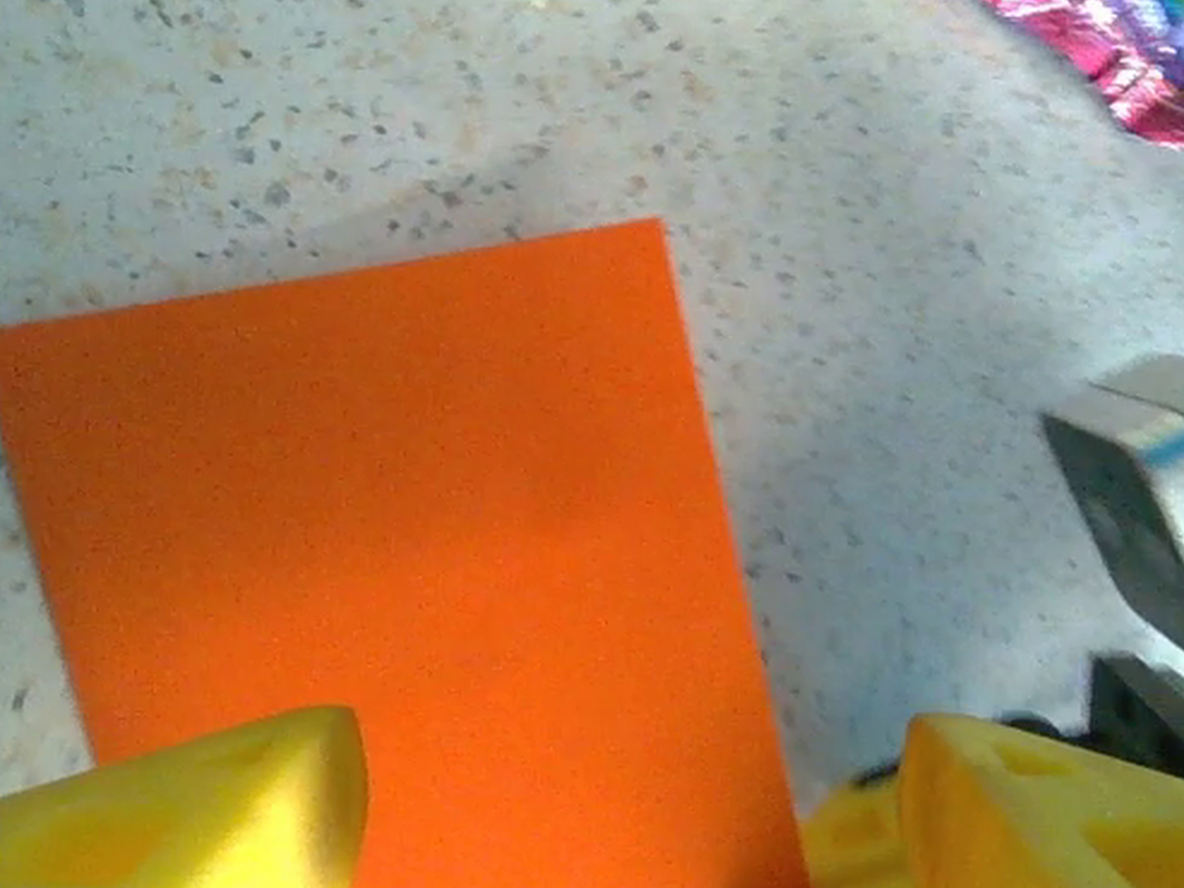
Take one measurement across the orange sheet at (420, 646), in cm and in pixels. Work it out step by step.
Real size ~ 9.9 cm
Opposite edges: (86, 721), (735, 576)
Apparent size = sqrt((735 - 86)**2 + (721 - 576)**2) = 665 px
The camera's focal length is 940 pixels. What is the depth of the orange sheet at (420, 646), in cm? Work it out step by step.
Distance = focal length * real size / apparent size = 940 * 9.9 / 665 = 14.0 cm
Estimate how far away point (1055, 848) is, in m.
0.065
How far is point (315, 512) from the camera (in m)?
0.135
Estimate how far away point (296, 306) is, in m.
0.136
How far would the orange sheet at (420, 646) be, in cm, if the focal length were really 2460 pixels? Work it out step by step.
Distance = focal length * real size / apparent size = 2460 * 9.9 / 665 = 36.6 cm
